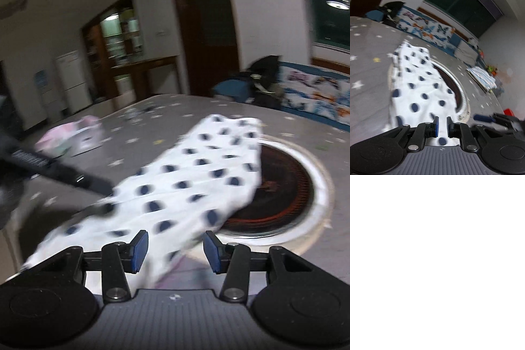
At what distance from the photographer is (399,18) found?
3.998ft

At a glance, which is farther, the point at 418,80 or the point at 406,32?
the point at 406,32

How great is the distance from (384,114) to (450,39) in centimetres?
206.7

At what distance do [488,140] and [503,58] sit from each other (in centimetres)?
248.2

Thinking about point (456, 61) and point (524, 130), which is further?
point (456, 61)

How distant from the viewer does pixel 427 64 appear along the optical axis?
367 mm

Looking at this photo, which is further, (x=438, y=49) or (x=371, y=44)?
(x=438, y=49)

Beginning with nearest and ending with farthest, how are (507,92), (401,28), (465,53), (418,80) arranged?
(418,80)
(401,28)
(507,92)
(465,53)

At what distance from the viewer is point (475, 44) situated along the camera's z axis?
84.53 inches

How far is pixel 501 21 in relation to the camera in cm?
207.4

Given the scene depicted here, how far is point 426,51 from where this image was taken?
397mm

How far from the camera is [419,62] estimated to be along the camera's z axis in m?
0.358

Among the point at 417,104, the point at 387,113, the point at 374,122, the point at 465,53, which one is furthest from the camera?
the point at 465,53

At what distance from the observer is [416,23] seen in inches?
58.26

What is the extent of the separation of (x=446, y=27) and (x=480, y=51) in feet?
3.853

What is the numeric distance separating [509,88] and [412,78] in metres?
2.034

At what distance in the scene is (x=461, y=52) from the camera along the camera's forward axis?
6.733 feet

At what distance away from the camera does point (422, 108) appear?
219 mm

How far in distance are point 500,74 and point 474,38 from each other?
1444 mm

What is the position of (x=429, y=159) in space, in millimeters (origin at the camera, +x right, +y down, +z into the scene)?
(-5, 42, 48)

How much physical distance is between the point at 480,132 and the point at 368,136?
17.5 centimetres

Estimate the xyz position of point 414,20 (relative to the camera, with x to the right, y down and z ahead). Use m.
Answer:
(-0.421, -1.173, 1.442)

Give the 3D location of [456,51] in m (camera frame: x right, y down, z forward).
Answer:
(0.392, -0.764, 2.038)
